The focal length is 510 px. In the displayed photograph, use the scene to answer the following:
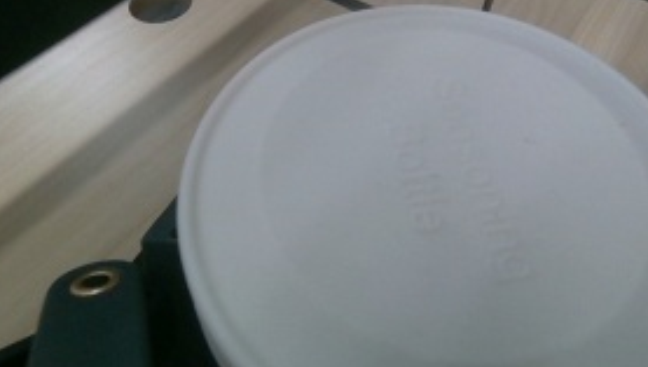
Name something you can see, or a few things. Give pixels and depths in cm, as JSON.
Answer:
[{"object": "round white lid", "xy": [447, 218], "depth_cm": 7.2}]

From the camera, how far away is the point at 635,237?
69 mm

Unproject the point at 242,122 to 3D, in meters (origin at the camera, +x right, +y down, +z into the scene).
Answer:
(-0.013, -0.010, 0.080)

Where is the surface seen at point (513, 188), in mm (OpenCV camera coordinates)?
(28, 1, 73)

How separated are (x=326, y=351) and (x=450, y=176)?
0.031 m

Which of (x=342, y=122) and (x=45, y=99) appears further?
(x=45, y=99)

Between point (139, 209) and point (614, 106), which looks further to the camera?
point (139, 209)

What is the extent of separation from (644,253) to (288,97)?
0.057 metres

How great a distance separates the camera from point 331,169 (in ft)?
0.249

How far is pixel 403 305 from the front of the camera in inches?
2.58

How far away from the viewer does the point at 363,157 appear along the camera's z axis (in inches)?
3.02

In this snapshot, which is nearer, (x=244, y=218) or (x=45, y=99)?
(x=244, y=218)

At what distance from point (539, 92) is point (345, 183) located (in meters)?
0.037

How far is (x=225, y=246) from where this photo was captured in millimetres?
70

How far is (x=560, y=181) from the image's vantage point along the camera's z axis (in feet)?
0.242

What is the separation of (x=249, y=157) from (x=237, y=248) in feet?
0.047

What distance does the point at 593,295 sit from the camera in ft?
0.214

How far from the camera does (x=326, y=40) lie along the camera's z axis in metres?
0.087
